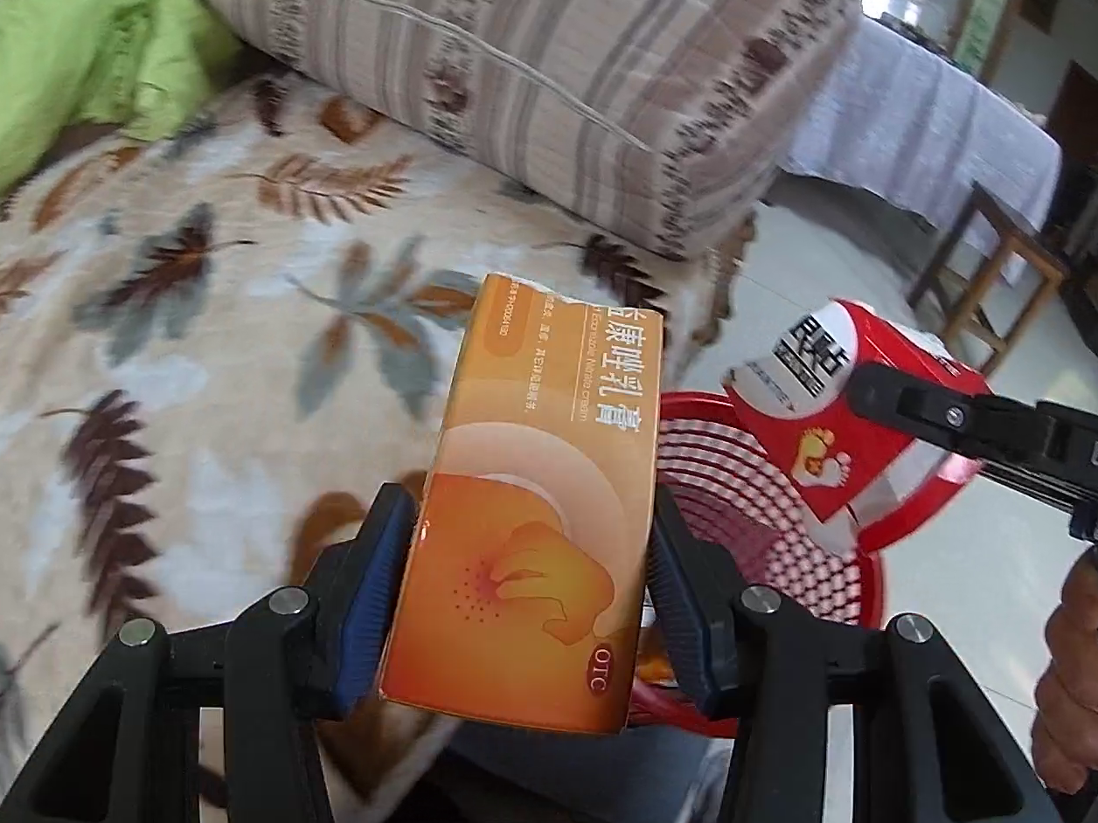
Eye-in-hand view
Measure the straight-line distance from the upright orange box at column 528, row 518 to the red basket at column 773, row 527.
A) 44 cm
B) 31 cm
B)
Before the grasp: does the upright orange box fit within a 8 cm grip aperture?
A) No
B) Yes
B)
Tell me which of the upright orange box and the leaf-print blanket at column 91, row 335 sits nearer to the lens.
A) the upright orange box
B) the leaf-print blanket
A)
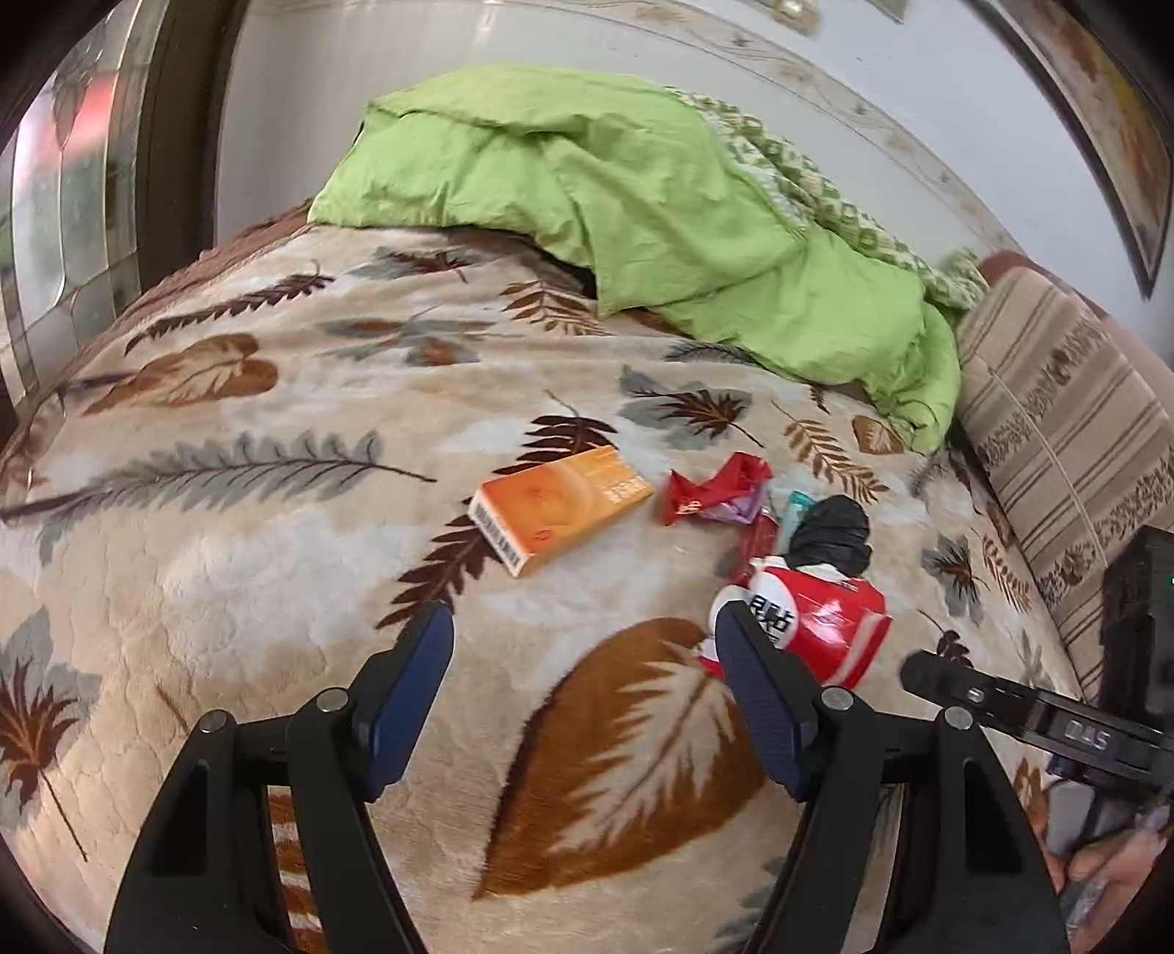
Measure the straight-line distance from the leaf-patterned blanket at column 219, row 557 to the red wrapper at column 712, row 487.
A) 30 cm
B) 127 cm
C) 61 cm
A)
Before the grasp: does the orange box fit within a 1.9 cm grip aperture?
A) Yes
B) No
B)
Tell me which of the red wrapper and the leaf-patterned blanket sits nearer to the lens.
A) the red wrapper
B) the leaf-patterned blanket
B)
